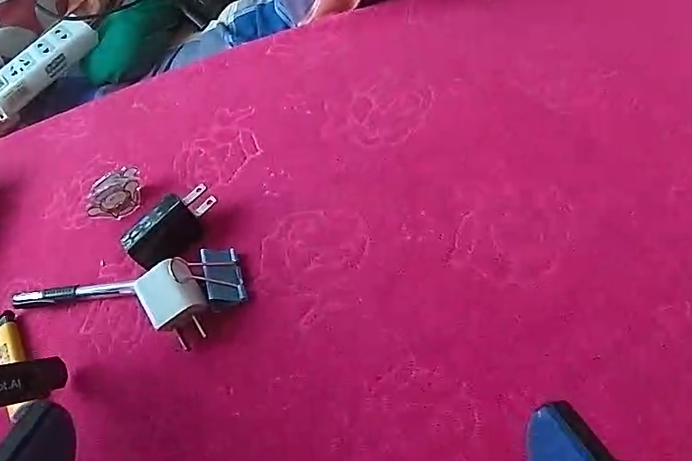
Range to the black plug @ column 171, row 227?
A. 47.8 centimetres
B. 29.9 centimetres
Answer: B
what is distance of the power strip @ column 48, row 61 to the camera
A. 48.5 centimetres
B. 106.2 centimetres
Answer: A
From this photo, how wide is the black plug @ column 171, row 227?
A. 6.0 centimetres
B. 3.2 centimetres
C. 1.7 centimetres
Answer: B
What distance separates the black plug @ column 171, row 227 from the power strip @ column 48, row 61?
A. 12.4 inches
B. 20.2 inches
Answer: A
